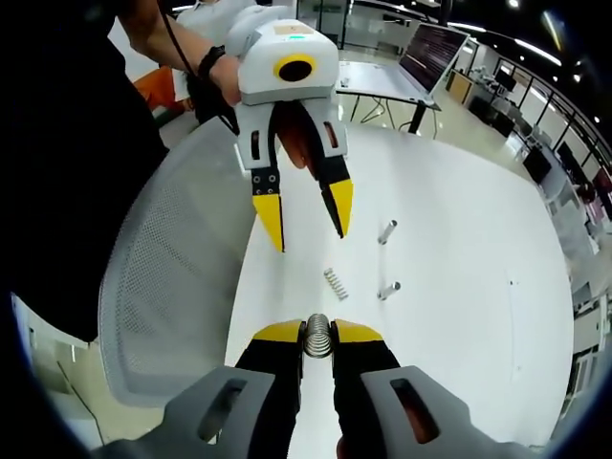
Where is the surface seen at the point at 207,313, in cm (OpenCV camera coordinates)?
(-18.2, 13.6, 29.4)

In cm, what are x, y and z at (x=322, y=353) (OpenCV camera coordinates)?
(0.5, 6.4, 9.4)

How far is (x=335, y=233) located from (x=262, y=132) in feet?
0.74

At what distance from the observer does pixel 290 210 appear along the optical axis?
0.36m

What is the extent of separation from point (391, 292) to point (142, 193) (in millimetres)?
355

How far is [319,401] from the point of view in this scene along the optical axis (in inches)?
8.19

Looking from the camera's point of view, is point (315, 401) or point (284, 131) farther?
point (315, 401)

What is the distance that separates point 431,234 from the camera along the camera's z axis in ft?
1.15

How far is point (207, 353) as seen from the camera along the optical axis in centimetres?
25.2

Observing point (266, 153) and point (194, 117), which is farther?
point (194, 117)

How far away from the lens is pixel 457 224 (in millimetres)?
367

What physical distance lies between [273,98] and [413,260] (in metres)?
0.32

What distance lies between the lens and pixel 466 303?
279mm

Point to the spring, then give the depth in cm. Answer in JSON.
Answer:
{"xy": [319, 338], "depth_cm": 10.1}

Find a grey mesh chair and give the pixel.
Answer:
[172, 276]

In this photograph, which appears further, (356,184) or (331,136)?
(356,184)

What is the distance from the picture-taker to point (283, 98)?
0.14 metres

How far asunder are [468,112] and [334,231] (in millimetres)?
4887

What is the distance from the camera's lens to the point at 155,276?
21.1 cm
